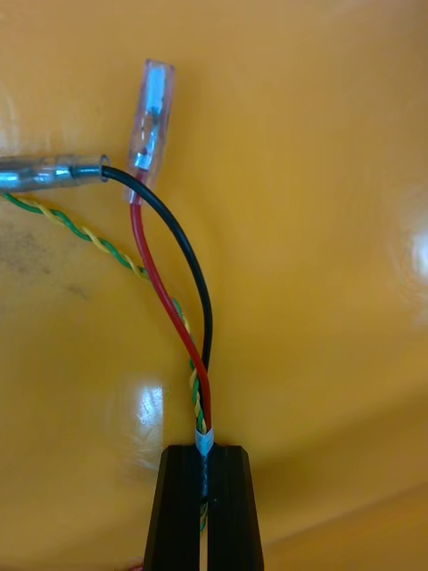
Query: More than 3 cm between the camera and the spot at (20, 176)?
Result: yes
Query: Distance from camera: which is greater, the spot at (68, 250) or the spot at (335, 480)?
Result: the spot at (335, 480)
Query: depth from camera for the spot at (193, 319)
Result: ~8.0 cm
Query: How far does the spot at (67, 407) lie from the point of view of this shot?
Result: ~8.9 cm
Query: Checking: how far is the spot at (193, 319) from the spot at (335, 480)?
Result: ~7.4 cm
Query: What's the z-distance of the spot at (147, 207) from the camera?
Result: ~6.8 cm
